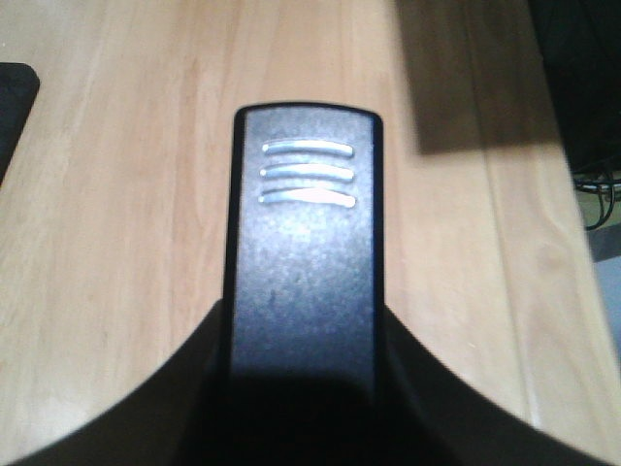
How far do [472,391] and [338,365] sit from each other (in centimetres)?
2.2

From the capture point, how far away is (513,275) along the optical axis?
0.719 feet

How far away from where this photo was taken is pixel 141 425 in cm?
6.4

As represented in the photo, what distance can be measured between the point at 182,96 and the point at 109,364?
0.144m

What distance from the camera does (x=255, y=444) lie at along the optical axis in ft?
0.203

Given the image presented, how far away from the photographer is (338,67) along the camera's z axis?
272mm

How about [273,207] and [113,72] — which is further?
[113,72]

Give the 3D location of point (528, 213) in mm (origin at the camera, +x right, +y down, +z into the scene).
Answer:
(110, -1, 231)

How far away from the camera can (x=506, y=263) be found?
22.1 cm

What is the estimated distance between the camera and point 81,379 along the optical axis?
20.7 cm

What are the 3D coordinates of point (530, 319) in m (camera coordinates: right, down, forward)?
(0.101, 0.046, 0.210)

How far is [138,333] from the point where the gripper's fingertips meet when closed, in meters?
0.119

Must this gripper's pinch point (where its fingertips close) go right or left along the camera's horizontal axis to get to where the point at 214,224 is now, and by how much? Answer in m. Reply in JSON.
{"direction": "left", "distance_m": 0.041}

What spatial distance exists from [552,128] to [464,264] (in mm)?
92

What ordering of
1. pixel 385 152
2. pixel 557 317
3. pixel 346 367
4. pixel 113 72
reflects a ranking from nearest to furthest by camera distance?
pixel 346 367
pixel 557 317
pixel 385 152
pixel 113 72

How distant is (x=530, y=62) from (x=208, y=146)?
184 millimetres

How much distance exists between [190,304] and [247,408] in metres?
0.152

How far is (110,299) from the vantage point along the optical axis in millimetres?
221

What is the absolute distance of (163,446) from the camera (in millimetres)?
61

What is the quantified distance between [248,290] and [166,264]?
0.490ft

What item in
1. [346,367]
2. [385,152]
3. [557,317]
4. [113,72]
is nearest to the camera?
[346,367]

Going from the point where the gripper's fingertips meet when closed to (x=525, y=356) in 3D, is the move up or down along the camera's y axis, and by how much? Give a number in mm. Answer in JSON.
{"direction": "down", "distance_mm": 30}

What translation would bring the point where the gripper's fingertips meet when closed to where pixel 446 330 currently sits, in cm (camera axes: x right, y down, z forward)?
(6.4, 2.0, 8.9)

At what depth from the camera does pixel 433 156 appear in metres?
0.246

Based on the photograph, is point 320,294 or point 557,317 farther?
point 557,317

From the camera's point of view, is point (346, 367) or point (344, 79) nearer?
point (346, 367)

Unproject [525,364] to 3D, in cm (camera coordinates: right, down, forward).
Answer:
(9.5, 6.3, 20.3)
